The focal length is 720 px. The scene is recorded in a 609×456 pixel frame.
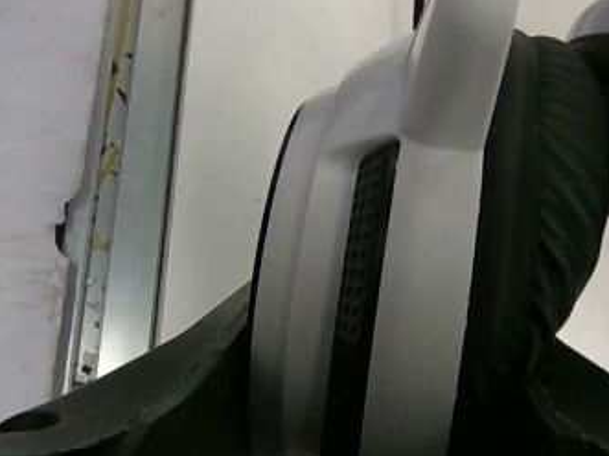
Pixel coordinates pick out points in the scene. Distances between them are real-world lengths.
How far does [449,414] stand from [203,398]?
0.100 ft

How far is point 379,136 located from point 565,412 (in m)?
0.044

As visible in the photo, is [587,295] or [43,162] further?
[587,295]

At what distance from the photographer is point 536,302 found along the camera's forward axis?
90mm

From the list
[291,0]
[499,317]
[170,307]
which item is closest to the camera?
[499,317]

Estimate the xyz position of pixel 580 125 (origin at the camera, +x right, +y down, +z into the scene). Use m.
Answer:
(0.037, -0.014, 0.093)

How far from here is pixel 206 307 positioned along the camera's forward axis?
12.50 inches

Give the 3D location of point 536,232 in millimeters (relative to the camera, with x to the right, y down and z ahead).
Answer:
(29, 1, 88)

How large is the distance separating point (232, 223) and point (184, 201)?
0.023m

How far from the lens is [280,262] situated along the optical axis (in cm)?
10.4

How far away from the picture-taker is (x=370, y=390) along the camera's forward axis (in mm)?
90

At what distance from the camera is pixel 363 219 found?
96 mm

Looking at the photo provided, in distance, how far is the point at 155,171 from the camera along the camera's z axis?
326mm

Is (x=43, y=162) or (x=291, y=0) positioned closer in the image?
(x=43, y=162)

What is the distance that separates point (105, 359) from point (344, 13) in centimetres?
19.9

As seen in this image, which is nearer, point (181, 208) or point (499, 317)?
point (499, 317)

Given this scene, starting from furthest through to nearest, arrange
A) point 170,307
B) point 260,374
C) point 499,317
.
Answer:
1. point 170,307
2. point 260,374
3. point 499,317

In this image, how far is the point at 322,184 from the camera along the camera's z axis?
0.338 ft

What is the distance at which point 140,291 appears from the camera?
1.029 feet

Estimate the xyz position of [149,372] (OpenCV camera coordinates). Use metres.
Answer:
(-0.019, 0.018, 0.095)

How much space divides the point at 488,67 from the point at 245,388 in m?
0.062

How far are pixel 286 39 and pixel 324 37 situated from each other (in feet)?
0.065

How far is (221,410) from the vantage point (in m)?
0.100
